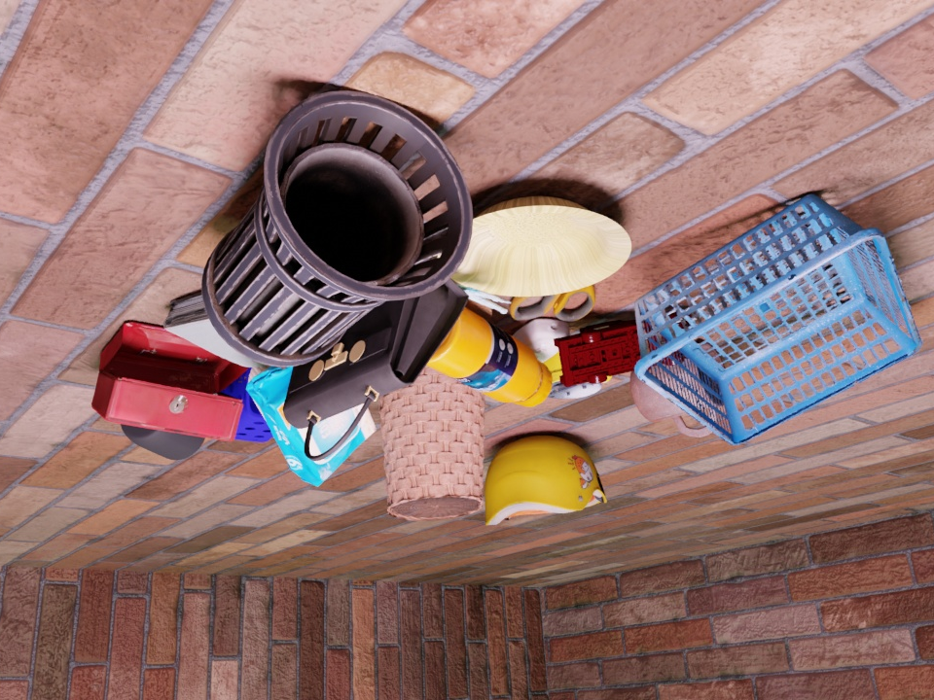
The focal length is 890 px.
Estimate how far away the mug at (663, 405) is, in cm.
121.2
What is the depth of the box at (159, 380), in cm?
108.9
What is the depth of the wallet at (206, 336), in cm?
100.9
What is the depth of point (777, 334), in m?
0.939
